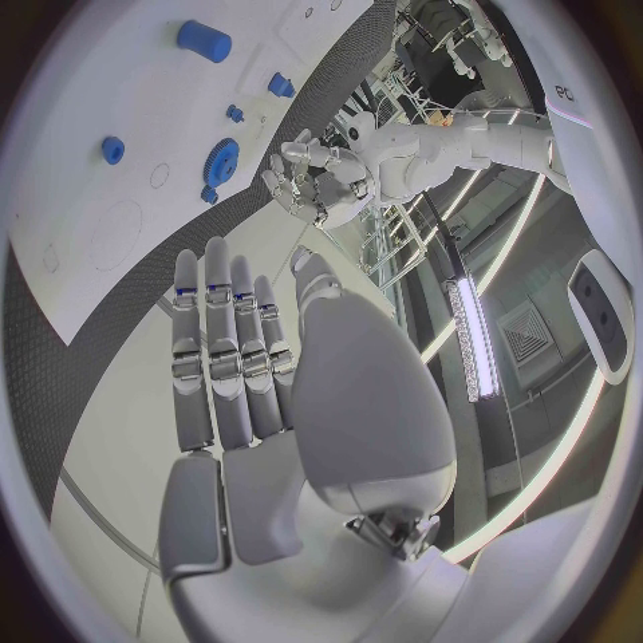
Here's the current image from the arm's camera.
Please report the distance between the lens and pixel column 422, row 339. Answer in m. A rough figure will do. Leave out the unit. 2.08
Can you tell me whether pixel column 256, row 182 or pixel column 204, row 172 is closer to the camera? pixel column 204, row 172
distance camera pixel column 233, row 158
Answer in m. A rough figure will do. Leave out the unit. 0.20
